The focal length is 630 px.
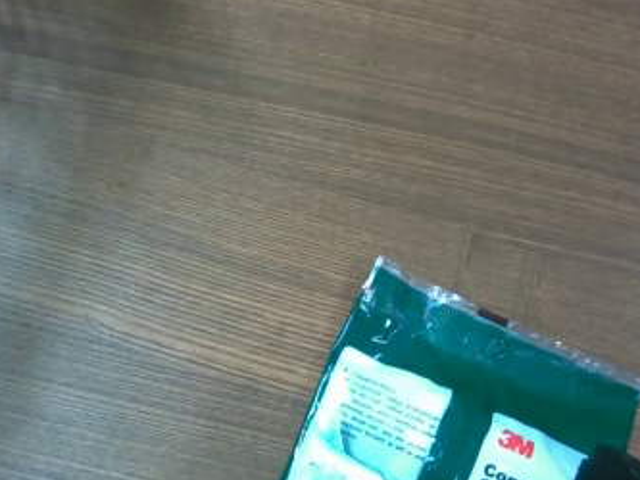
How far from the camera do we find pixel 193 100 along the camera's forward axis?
0.317 metres

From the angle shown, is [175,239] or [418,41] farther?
[418,41]

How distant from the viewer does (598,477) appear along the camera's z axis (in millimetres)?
91

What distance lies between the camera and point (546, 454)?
0.276 metres

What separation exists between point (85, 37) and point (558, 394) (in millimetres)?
292

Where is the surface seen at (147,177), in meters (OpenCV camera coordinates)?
(-0.086, -0.031, 0.303)

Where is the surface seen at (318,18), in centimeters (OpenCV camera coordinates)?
(-0.2, -11.9, 34.0)

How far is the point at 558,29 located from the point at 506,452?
22.7 cm

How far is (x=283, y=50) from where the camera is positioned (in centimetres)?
33.2

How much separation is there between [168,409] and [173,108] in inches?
5.89

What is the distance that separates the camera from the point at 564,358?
301 mm

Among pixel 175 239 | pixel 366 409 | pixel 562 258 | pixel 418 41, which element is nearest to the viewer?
pixel 366 409

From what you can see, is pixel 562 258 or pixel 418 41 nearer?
pixel 562 258

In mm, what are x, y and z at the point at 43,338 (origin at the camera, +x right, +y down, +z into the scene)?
(-128, 45, 275)

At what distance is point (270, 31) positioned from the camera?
0.335 metres

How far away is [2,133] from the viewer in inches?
11.79

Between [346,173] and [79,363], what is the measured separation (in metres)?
0.158

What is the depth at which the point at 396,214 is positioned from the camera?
314mm

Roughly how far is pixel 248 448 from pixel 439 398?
87 millimetres

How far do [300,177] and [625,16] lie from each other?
0.207 m

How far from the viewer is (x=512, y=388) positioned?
287 millimetres

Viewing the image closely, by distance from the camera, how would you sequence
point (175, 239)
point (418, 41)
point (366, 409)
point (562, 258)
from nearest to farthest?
point (366, 409)
point (175, 239)
point (562, 258)
point (418, 41)
